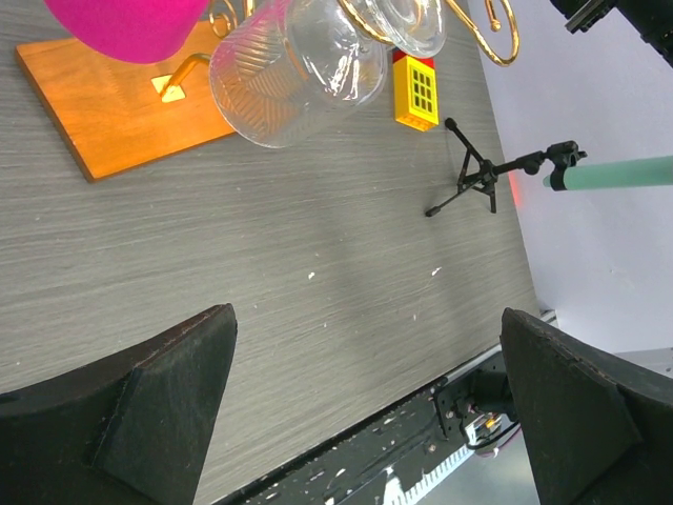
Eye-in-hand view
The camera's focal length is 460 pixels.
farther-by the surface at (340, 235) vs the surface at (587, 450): 51 centimeters
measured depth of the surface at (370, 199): 63 centimeters
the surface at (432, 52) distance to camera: 20 centimeters
